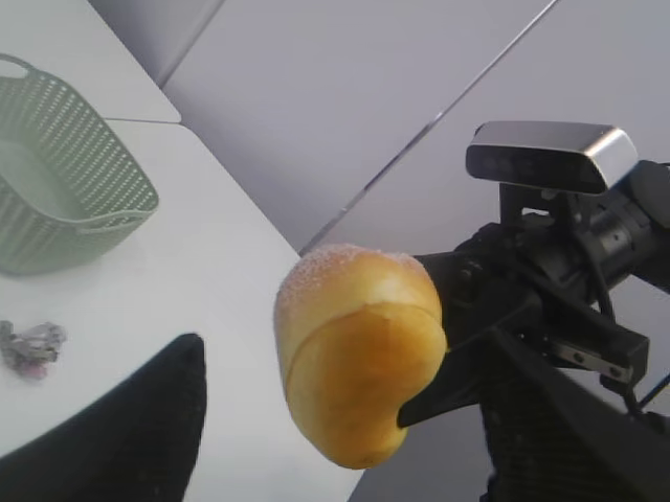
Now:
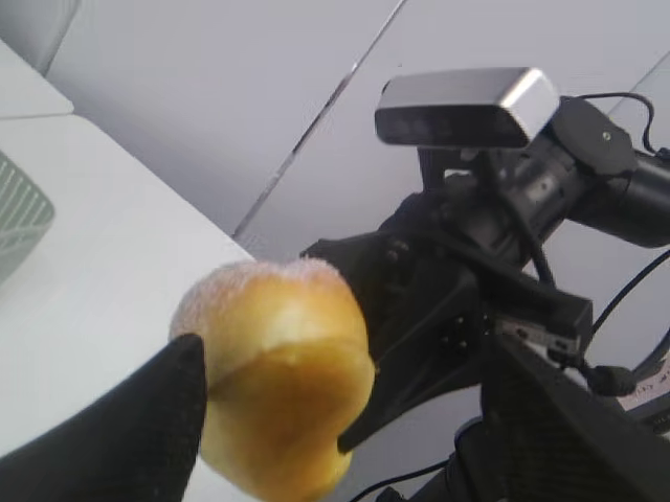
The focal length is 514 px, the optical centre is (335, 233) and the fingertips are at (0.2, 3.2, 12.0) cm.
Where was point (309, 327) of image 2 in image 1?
[403, 294]
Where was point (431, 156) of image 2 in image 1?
[512, 193]
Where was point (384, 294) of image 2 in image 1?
[451, 306]
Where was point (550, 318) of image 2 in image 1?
[606, 347]
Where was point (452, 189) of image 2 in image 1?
[529, 225]
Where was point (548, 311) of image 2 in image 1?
[605, 341]
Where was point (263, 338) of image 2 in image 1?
[367, 295]
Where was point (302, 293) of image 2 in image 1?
[399, 270]
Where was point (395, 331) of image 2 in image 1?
[457, 336]
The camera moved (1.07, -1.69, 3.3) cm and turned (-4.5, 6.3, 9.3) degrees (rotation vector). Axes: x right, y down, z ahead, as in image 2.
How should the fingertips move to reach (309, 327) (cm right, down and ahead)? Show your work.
Same point in image 1: (403, 294)
Lens distortion: small
Corrected for the turn = (403, 294) rotated by (4.5, -6.3, -9.3) degrees = (352, 246)
Shift in y = 246 - 327 = -81 px
Pixels from centre = 246 - 233 = 13 px
Depth = (focal length · move down - pixels from centre · move ahead) / shift = (514 · (-1.69) - 13 · 3.3) / (-81) = (-868.66 - 42.9) / (-81) = -911.56 / (-81) = 11.3 cm
Right of the camera = (x - centre x) · depth / focal length = (309 - 335) · 11.3 / 514 = -0.6 cm
Down from the camera = (y - centre y) · depth / focal length = (327 - 233) · 11.3 / 514 = 2.1 cm
From the fingertips = (right, down, depth) - fingertips = (-0.6, 2.1, 11.3) - (0.2, 3.2, 12.0) = (-0.8, -1.1, -0.7) cm
If I closed now, would that point be between the fingertips? maybe
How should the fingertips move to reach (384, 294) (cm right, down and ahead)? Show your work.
Same point in image 1: (451, 306)
Lens distortion: small
Corrected for the turn = (451, 306) rotated by (4.5, -6.3, -9.3) degrees = (399, 250)
Shift in y = 250 - 294 = -44 px
Pixels from centre = 250 - 233 = 17 px
Depth = (focal length · move down - pixels from centre · move ahead) / shift = (514 · (-1.69) - 17 · 3.3) / (-44) = (-868.66 - 56.1) / (-44) = -924.76 / (-44) = 21.0 cm
Right of the camera = (x - centre x) · depth / focal length = (384 - 335) · 21.0 / 514 = 2.0 cm
Down from the camera = (y - centre y) · depth / focal length = (294 - 233) · 21.0 / 514 = 2.5 cm
From the fingertips = (right, down, depth) - fingertips = (2.0, 2.5, 21.0) - (0.2, 3.2, 12.0) = (1.8, -0.7, 9.0) cm
If I closed now, would that point be between the fingertips? no
